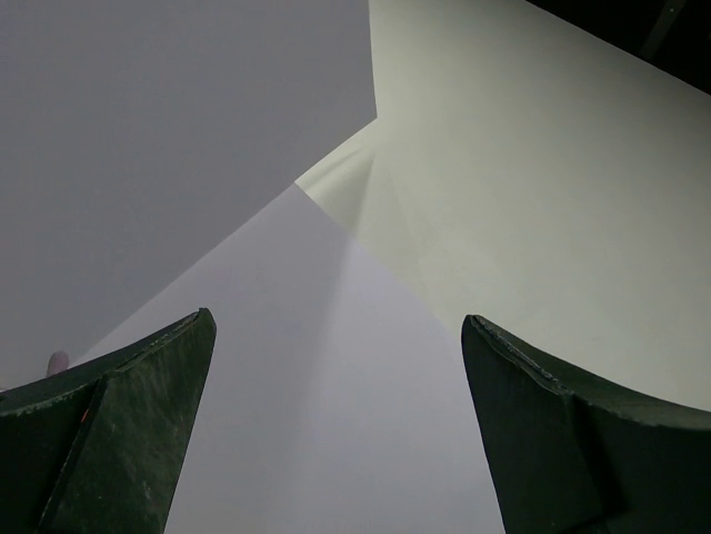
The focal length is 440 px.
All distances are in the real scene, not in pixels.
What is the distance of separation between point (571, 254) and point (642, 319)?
0.24 metres

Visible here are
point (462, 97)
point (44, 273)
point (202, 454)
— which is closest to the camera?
point (44, 273)

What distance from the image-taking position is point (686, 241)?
1169 mm

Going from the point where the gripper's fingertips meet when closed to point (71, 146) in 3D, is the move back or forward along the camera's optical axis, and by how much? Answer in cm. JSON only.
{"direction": "forward", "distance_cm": 57.9}

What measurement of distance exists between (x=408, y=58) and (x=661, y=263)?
102.9 centimetres

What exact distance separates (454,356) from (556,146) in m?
0.76

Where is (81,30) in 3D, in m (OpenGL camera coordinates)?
(-0.393, 0.345, -0.621)

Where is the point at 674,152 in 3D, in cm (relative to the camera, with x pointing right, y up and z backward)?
(96.2, 35.0, -128.8)

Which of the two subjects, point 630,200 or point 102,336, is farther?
point 630,200

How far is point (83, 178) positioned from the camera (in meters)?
0.78

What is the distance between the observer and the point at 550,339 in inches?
42.74

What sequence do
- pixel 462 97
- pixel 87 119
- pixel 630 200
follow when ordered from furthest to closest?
pixel 462 97 > pixel 630 200 > pixel 87 119

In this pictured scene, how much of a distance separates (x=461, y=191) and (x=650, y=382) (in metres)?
0.68

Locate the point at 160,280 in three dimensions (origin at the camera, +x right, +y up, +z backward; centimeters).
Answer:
(-50.2, -2.9, -112.5)

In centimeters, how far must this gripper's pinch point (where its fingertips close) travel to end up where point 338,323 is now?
94.8

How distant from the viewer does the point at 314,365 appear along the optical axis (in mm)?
1048

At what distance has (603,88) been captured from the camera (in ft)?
4.63

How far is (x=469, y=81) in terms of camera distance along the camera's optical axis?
1.46 meters

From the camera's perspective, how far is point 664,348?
1059 millimetres

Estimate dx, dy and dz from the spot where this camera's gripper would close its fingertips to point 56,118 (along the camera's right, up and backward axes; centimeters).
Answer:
(-46.6, 25.7, -53.2)

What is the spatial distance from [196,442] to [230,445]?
0.270 feet

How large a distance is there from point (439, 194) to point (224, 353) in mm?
745

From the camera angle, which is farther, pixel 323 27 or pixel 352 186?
pixel 352 186

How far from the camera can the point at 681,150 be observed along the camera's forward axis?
4.230 ft

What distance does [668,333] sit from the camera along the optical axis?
1.07 metres

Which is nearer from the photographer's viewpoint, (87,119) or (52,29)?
(52,29)

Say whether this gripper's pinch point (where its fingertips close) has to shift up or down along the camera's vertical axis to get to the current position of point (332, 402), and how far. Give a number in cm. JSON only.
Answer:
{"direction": "down", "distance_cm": 28.9}
